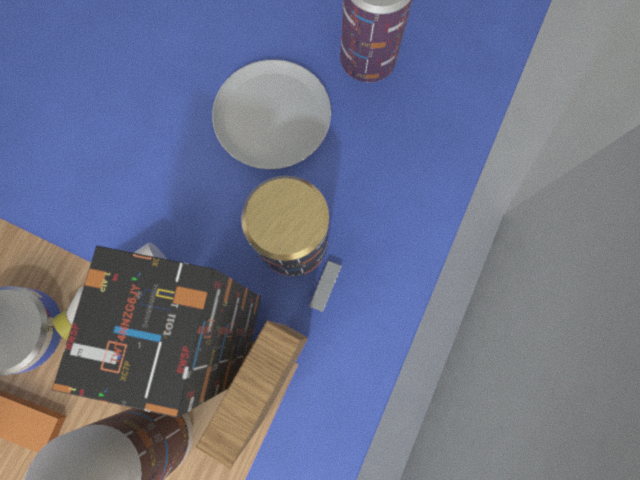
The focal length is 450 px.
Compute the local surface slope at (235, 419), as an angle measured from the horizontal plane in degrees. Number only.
0

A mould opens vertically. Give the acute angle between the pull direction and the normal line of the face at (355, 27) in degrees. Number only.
90

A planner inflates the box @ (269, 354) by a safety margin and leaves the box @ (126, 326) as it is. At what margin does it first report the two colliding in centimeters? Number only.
1

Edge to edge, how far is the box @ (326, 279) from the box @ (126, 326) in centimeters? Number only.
5

